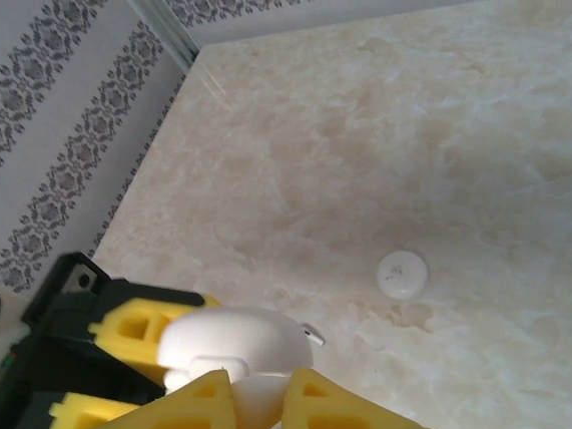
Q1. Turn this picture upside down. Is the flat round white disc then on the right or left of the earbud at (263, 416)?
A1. left

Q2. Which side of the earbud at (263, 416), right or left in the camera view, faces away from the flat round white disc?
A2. left

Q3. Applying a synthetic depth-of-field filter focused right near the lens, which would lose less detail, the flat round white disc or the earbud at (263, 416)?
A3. the earbud

